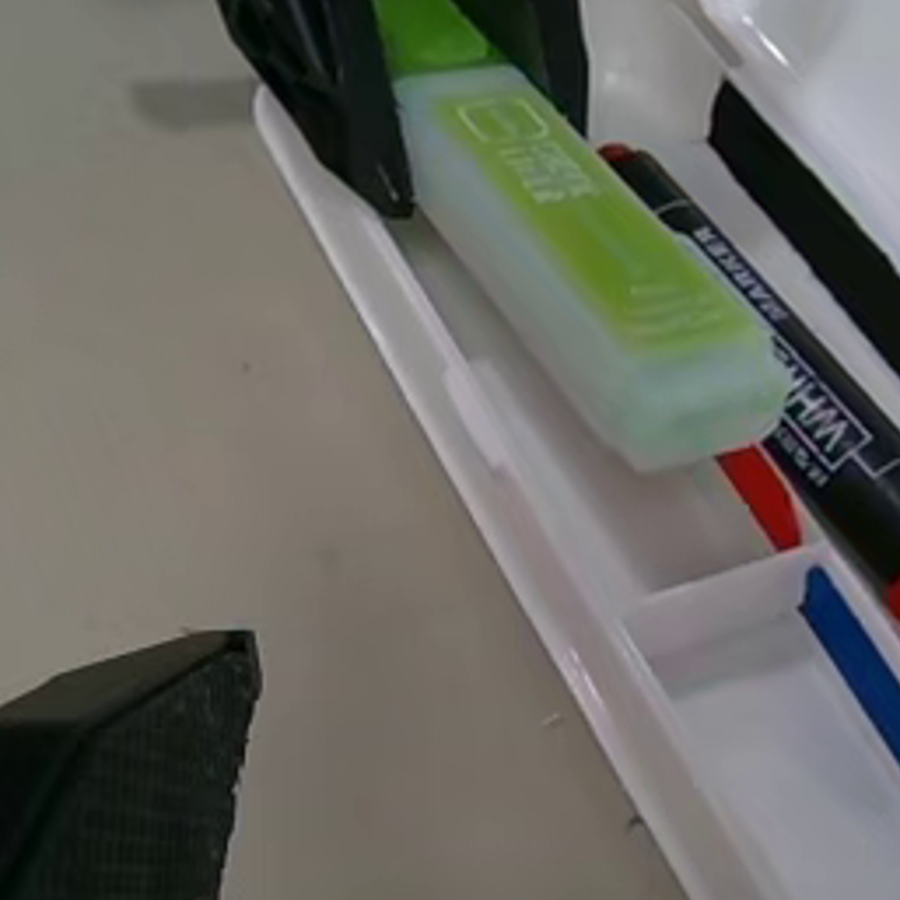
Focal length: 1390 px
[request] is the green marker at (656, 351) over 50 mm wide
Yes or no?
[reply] No.
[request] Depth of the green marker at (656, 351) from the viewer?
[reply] Approx. 18.9 cm.
